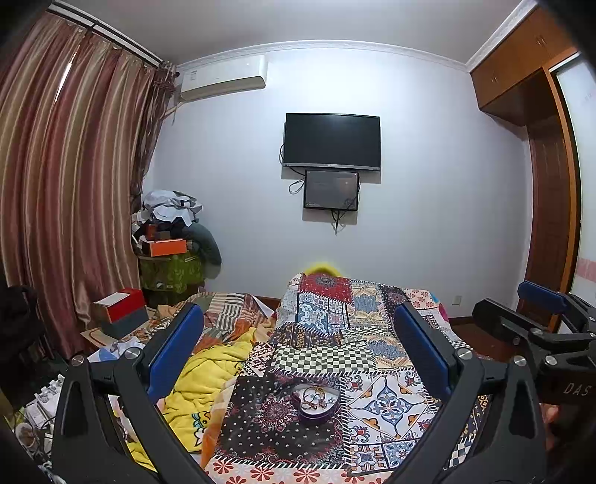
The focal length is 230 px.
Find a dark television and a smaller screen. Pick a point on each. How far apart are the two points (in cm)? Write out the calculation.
Dark television: at (332, 142), depth ≈ 158.7 cm
Smaller screen: at (330, 190), depth ≈ 163.0 cm
Difference across the image ≈ 36.4 cm
Depth difference = 163.0 − 158.7 = 4.3 cm
Straight-line distance = √(difference across the image² + depth difference²) = √(36.4² + 4.3²) = 36.7 cm
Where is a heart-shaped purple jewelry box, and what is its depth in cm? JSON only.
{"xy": [316, 401], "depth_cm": 37.3}
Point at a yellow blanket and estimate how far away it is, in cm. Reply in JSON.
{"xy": [208, 375], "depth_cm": 49.5}
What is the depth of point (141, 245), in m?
1.441
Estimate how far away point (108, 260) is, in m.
1.280
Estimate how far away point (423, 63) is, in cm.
140.6
